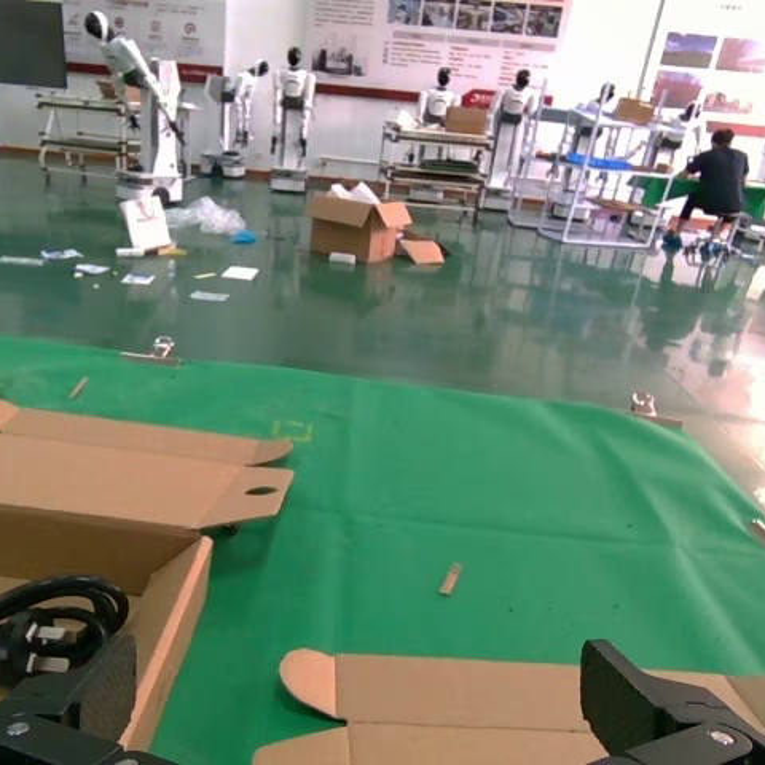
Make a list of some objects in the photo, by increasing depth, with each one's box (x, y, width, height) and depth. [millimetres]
metal binder clip: [121, 336, 59, 31], 786 mm
open cardboard box: [308, 194, 103, 69], 4059 mm
white plastic bag: [166, 196, 81, 40], 4784 mm
white humanoid robot: [489, 69, 45, 121], 5137 mm
white humanoid robot: [84, 11, 101, 193], 5176 mm
white humanoid robot: [416, 67, 41, 61], 5306 mm
white humanoid robot: [271, 46, 45, 147], 5393 mm
white humanoid robot: [202, 61, 67, 117], 5529 mm

